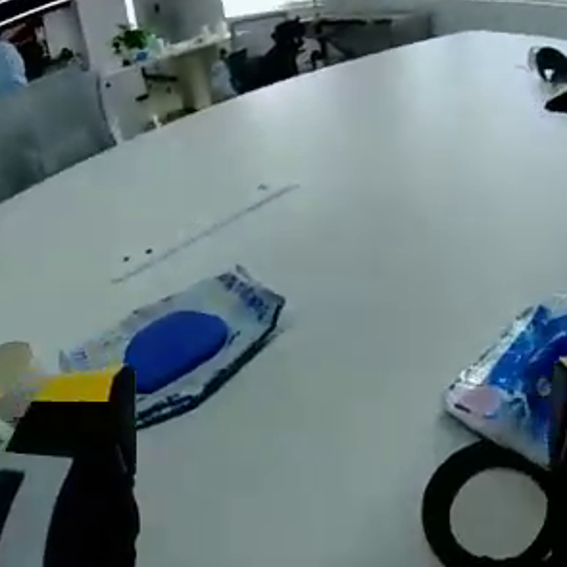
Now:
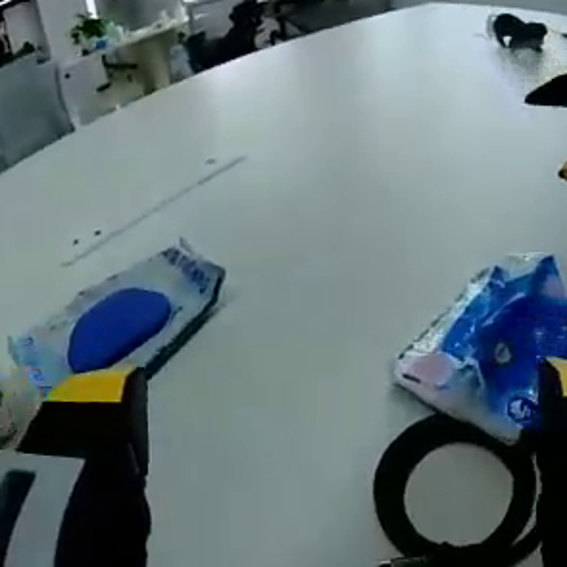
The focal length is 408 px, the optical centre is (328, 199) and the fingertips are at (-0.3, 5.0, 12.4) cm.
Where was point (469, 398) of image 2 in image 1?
[514, 428]
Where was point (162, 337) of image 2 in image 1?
[220, 360]
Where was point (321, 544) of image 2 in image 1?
[370, 556]
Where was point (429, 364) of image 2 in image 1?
[479, 396]
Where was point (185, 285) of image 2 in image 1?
[242, 310]
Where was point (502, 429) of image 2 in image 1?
[542, 456]
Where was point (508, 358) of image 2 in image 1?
[548, 391]
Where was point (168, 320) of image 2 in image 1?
[225, 343]
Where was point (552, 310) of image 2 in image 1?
out of view
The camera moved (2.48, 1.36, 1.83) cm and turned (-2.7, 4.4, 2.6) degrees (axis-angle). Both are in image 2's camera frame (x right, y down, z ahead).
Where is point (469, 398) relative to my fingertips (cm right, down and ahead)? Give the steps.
In image 1: (514, 428)
Lens distortion: too large to triangulate
Estimated depth ~ 20.1 cm
Right of the camera ~ 7.9 cm
Down from the camera ~ 11.3 cm
From the fingertips = (right, down, depth) - fingertips = (7.9, 11.3, 20.1) - (-0.3, 5.0, 12.4) = (8.2, 6.3, 7.7) cm
Between the fingers? no
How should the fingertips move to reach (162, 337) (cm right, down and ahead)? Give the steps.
In image 1: (220, 360)
Lens distortion: too large to triangulate
Estimated depth ~ 30.6 cm
Right of the camera ~ -13.9 cm
Down from the camera ~ 11.5 cm
From the fingertips = (right, down, depth) - fingertips = (-13.9, 11.5, 30.6) - (-0.3, 5.0, 12.4) = (-13.6, 6.5, 18.2) cm
Between the fingers? no
